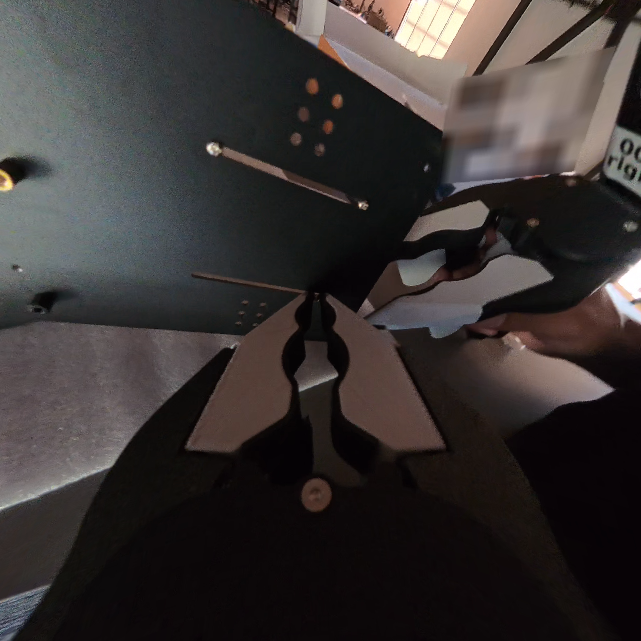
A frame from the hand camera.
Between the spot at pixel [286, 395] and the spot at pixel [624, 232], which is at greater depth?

The spot at pixel [624, 232].

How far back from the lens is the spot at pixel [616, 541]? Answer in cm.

The camera is 14.2 cm from the spot at pixel [616, 541].

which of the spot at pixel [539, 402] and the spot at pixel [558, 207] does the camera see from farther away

I'd go with the spot at pixel [539, 402].

